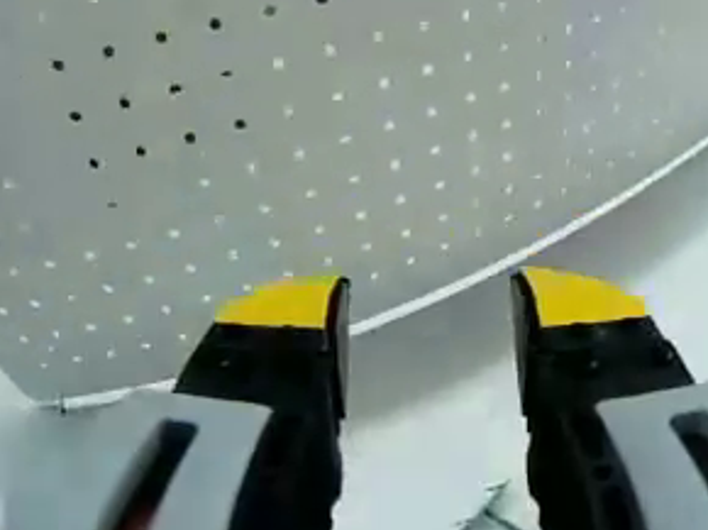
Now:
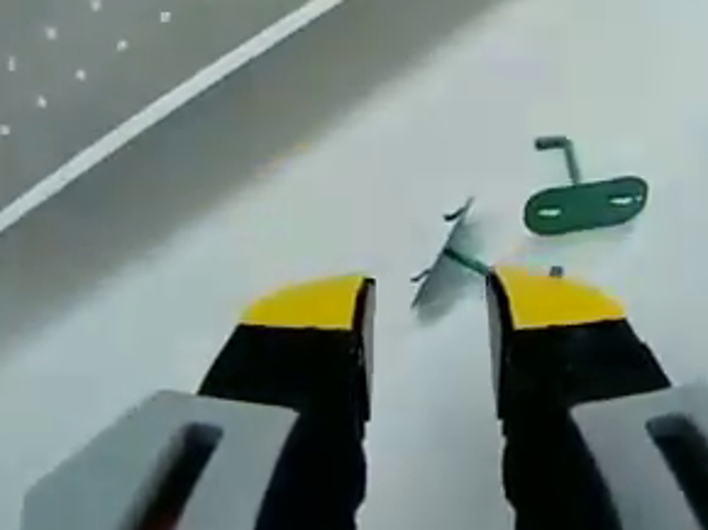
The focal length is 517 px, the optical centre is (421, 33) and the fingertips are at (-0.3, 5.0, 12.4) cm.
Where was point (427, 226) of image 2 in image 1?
[474, 491]
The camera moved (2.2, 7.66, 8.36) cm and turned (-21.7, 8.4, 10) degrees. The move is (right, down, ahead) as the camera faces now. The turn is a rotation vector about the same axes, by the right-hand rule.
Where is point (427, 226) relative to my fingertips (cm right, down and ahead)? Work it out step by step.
In image 1: (474, 491)
Lens distortion: too large to triangulate
Depth: about 18.4 cm
Right of the camera: about 0.2 cm
Down from the camera: about 7.2 cm
From the fingertips = (right, down, depth) - fingertips = (0.2, 7.2, 18.4) - (-0.3, 5.0, 12.4) = (0.5, 2.2, 6.0) cm
Between the fingers? no
